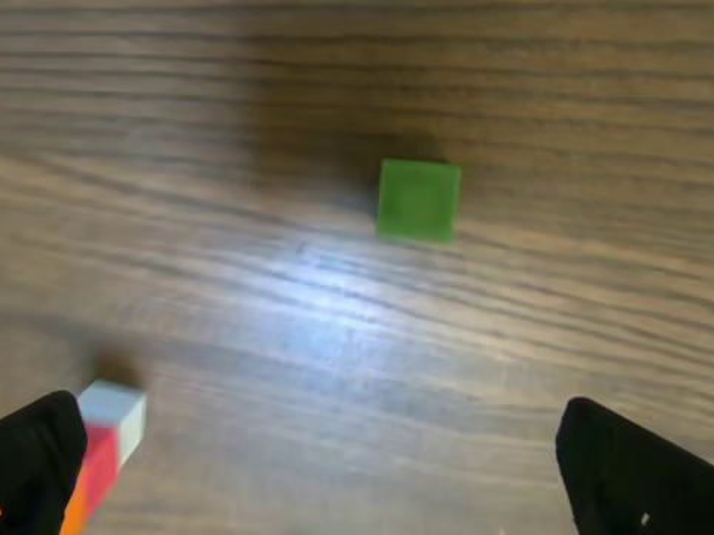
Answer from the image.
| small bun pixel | Not visible. |
